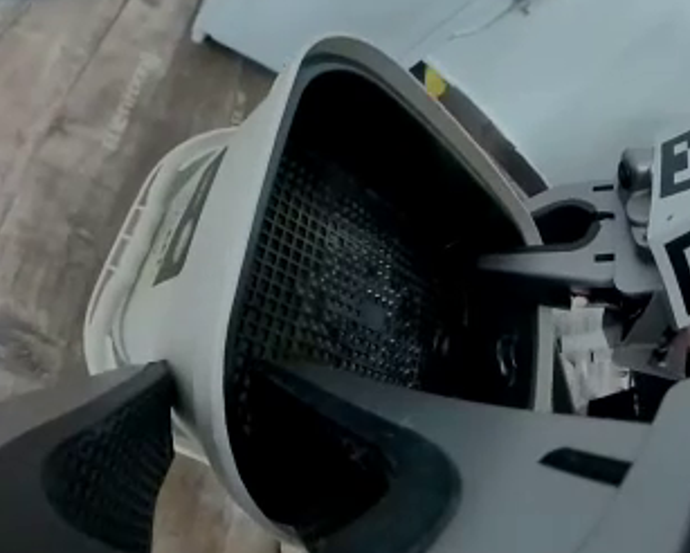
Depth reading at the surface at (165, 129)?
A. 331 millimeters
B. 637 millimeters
A
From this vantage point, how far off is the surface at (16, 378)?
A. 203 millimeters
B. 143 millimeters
A
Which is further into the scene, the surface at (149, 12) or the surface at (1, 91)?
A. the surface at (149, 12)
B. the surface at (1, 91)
A
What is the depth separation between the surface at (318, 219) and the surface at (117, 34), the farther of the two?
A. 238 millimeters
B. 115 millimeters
B
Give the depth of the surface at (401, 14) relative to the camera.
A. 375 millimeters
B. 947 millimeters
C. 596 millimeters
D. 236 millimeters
A
